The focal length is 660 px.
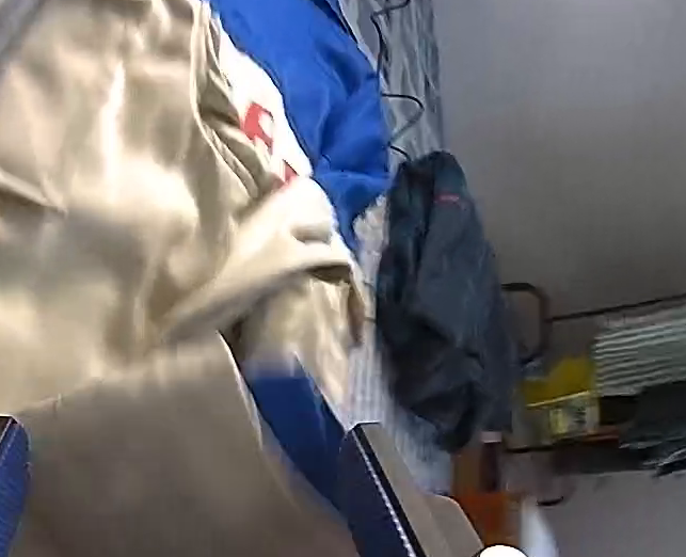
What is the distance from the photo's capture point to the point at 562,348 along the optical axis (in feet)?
8.87

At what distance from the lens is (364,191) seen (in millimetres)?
513

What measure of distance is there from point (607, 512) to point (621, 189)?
6.834 ft

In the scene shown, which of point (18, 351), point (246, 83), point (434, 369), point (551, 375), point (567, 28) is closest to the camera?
point (18, 351)

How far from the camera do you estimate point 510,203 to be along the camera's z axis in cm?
238.7

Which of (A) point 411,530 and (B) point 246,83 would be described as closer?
(A) point 411,530

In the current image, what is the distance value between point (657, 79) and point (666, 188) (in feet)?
1.58

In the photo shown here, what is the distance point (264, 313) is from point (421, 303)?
266 millimetres

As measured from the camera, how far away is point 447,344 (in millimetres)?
606

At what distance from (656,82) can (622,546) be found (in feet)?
8.65

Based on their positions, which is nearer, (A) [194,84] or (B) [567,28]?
(A) [194,84]

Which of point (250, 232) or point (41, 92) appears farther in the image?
point (250, 232)

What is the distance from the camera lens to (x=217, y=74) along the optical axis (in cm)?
30.3

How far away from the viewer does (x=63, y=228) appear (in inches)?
8.23

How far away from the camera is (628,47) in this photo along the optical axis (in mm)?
1805

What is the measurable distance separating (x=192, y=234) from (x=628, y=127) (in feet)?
6.92

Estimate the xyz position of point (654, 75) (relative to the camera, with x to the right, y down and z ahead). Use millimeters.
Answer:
(1019, -612, 1865)

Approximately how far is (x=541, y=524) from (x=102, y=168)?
2262 mm

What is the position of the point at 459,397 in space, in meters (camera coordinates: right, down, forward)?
(0.123, 0.121, 0.672)

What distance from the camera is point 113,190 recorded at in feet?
0.76

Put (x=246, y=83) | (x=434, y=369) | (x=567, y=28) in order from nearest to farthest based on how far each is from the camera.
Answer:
(x=246, y=83), (x=434, y=369), (x=567, y=28)

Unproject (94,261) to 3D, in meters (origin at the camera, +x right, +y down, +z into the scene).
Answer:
(-0.087, -0.006, 0.220)

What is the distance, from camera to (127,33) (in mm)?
255
